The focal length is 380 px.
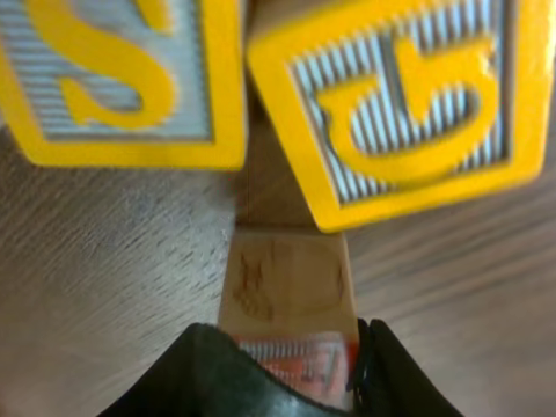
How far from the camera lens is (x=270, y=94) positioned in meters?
0.045

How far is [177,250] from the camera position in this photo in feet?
0.363

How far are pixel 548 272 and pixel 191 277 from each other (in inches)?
4.21

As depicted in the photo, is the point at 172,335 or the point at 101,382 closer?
the point at 172,335

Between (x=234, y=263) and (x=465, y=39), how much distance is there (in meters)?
0.065

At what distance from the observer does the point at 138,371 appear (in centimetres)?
16.8

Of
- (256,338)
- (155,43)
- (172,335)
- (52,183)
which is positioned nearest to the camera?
(155,43)

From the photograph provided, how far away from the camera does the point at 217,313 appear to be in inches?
5.22

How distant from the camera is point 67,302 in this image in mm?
132

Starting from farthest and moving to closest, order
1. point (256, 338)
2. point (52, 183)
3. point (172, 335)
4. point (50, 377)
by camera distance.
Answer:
1. point (50, 377)
2. point (172, 335)
3. point (52, 183)
4. point (256, 338)

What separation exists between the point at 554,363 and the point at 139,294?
15.9cm

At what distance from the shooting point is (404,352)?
75 millimetres

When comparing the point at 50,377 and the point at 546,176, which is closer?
the point at 546,176

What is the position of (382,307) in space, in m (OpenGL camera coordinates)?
(0.035, -0.033, -0.127)

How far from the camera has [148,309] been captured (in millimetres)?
133

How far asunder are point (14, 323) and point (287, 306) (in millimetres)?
127

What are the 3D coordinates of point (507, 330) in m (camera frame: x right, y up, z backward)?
(0.080, -0.043, -0.134)

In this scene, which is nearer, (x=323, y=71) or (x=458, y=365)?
(x=323, y=71)

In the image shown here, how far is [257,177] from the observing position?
0.091 meters

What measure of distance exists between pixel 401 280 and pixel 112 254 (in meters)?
0.089

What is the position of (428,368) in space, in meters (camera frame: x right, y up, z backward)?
(0.061, -0.066, -0.156)

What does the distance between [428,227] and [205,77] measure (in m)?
0.078

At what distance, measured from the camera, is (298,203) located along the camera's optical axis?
97 millimetres
